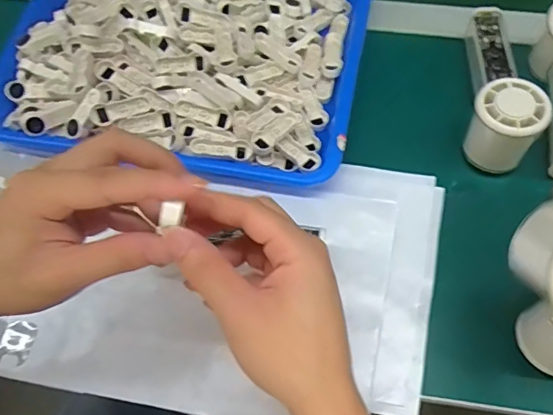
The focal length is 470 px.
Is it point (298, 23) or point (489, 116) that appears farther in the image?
point (298, 23)

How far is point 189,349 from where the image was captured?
1.211ft

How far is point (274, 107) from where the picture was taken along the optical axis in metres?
0.437

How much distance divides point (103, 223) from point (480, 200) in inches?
11.80

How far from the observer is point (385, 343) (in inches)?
13.88

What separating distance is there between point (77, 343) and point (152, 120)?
0.652 ft

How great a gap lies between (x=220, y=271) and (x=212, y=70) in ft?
0.879

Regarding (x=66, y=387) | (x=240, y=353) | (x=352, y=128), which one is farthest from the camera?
(x=352, y=128)

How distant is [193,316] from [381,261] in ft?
0.516

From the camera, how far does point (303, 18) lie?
48.1 centimetres

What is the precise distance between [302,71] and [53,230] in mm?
289

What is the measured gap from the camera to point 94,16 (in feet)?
1.568

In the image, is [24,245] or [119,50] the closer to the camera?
[24,245]

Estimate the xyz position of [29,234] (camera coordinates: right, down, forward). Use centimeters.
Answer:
(-12.2, 1.4, 24.6)

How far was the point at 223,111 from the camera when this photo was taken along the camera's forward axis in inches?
16.93

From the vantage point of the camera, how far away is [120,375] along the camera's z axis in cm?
36.3

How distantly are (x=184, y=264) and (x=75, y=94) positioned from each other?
273 mm

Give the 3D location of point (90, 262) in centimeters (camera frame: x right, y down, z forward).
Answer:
(-9.4, 2.9, 25.0)

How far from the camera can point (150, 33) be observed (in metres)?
0.464

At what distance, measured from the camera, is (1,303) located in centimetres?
25.5

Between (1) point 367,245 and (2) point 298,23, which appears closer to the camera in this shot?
(1) point 367,245

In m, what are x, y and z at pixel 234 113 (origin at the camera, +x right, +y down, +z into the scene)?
(-0.036, -0.083, 0.435)

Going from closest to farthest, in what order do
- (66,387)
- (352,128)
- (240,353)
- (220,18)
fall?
1. (240,353)
2. (66,387)
3. (352,128)
4. (220,18)
